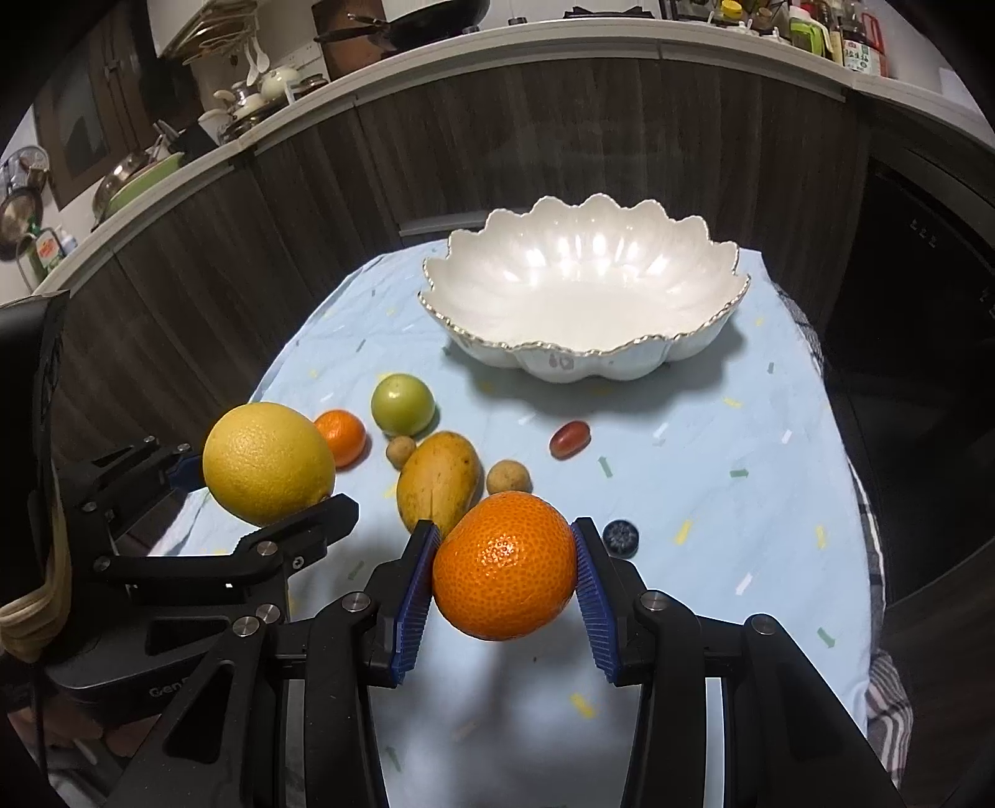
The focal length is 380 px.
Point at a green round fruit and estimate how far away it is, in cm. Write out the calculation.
Pixel: (403, 404)
Endpoints: (376, 424), (429, 388)
Size in the image = sqrt((429 - 376)**2 + (424 - 388)**2) = 64 px
Actual size ~ 4.7 cm
Distance from the camera = focal length * actual size / size in the image = 380 * 4.7 / 64 = 27.9 cm
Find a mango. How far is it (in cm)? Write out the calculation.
Pixel: (439, 482)
Endpoints: (403, 523), (472, 445)
Size in the image = sqrt((472 - 403)**2 + (523 - 445)**2) = 104 px
Actual size ~ 6.5 cm
Distance from the camera = focal length * actual size / size in the image = 380 * 6.5 / 104 = 23.8 cm
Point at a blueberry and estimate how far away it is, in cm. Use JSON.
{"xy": [620, 538], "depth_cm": 19.6}
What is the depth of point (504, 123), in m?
0.538
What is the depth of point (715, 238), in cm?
60.3
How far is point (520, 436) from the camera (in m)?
0.270
